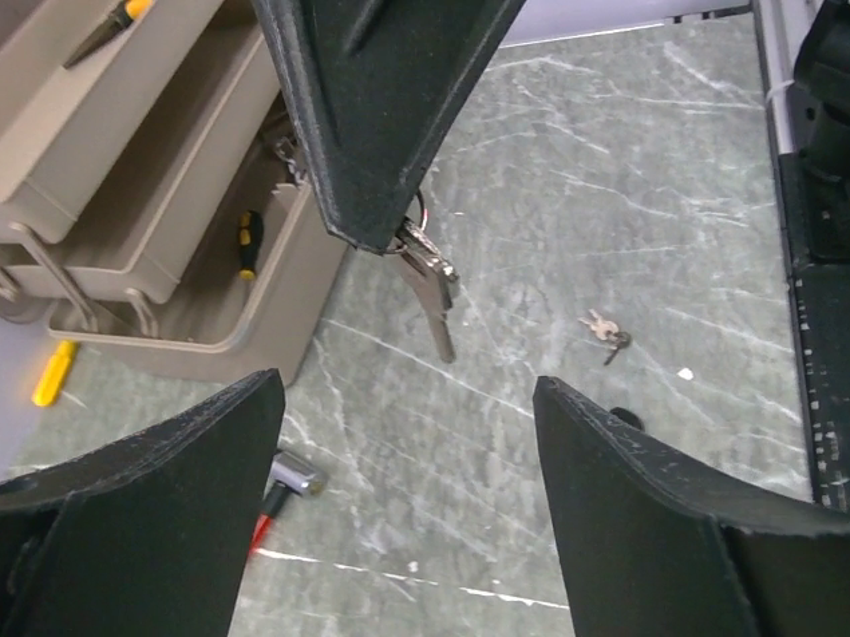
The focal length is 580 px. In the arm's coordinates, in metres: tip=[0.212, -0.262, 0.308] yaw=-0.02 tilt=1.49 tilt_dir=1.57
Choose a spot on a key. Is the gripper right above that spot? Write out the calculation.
Key: pixel (433, 284)
Going straight down, the gripper lands at: (556, 586)
Gap right in the image: about 0.017 m (measured parallel to the ground, though from here the point appears left of the landing spot)
Gap up in the image: about 0.006 m
Image right, in the arm's axes = (cos(yaw), sin(yaw)) = (cos(-0.02), sin(-0.02)) = (1.000, -0.020)
Image up, in the arm's axes = (-sin(yaw), cos(yaw)) = (0.020, 1.000)
Move = gap right * image right + gap up * image up = 0.017 * (1.000, -0.020) + 0.006 * (0.020, 1.000) = (0.017, 0.006) m
Target = tip + move = (0.212, -0.262) + (0.017, 0.006) = (0.229, -0.256) m
Distance to move = sqrt(0.017^2 + 0.006^2) = 0.018 m
Lined up (within 0.02 m)? 0.018 < 0.02, so yes
